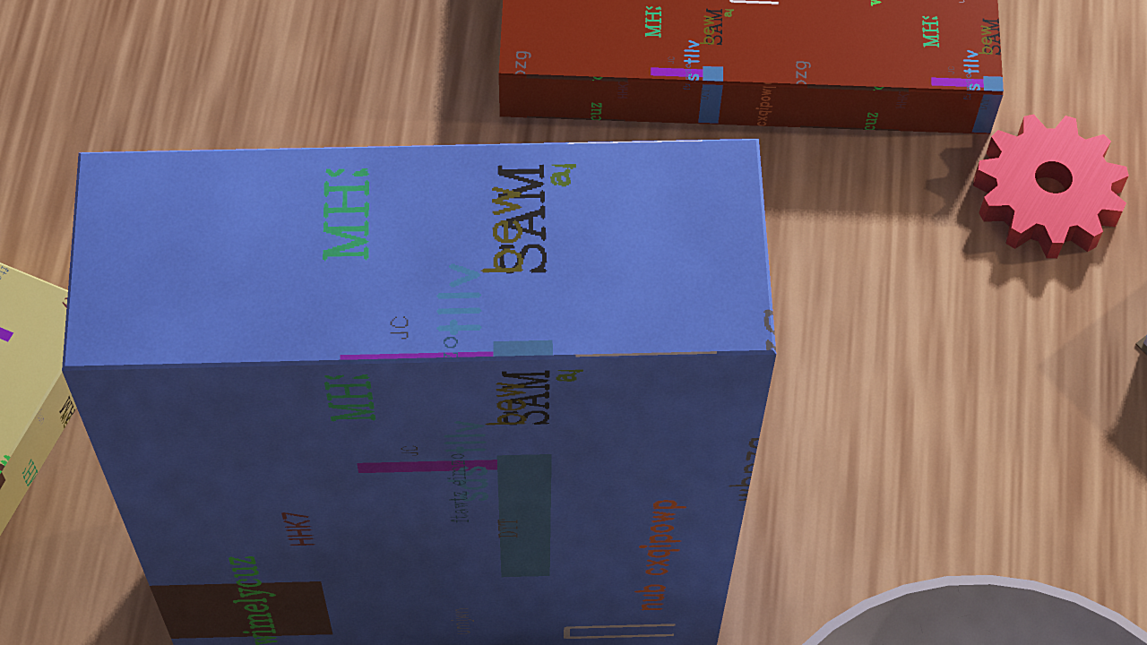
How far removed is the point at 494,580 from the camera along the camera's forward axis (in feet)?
2.180

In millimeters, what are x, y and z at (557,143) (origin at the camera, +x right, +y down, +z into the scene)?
(-4, -44, 567)

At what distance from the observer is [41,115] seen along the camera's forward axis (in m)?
0.828

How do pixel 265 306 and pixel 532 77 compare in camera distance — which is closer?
pixel 265 306

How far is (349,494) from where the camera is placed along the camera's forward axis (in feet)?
1.987

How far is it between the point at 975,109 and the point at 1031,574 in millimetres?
169

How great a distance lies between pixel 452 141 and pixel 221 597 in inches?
8.64

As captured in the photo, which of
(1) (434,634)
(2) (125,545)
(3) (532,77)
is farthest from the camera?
(3) (532,77)

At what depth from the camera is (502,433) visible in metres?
0.575

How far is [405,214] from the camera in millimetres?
557

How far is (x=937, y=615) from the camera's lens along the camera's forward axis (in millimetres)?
710

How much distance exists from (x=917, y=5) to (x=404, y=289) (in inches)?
13.23

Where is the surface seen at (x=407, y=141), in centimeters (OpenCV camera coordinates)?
(-5.9, -6.4, 82.5)

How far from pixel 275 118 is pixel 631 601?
0.245 meters

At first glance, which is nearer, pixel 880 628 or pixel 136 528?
pixel 136 528

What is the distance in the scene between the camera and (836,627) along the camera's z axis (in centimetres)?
69.3

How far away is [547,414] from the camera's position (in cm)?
56.7

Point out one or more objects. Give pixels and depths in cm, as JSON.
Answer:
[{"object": "box", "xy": [426, 385], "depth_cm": 55.0}]
